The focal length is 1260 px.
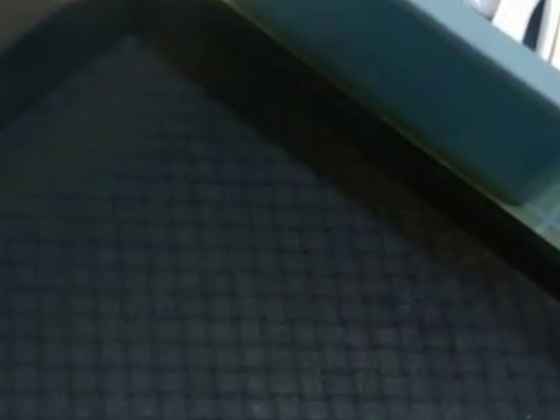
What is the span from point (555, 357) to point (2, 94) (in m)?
0.223

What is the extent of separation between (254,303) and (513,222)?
10.0 centimetres

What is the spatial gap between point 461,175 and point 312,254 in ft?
0.233

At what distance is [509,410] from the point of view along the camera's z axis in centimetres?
44.0

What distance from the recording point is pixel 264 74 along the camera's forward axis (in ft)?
1.655

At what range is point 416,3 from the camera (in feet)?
1.387

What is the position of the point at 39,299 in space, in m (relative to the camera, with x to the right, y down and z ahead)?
(-0.083, 0.031, 0.434)

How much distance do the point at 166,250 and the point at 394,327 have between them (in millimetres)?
86

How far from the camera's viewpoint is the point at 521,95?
42.9 centimetres

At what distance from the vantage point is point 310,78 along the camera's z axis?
0.498m

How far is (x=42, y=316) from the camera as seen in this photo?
0.431m

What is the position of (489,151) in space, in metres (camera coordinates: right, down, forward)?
(0.075, -0.021, 0.471)

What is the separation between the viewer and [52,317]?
43.1 centimetres

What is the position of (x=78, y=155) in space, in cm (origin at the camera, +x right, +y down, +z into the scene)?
(-7.5, -2.1, 47.5)

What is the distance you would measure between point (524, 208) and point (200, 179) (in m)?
0.125

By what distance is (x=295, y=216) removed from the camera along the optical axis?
473 millimetres

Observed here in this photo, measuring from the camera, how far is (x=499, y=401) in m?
0.441

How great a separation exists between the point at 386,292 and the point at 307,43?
4.18 inches
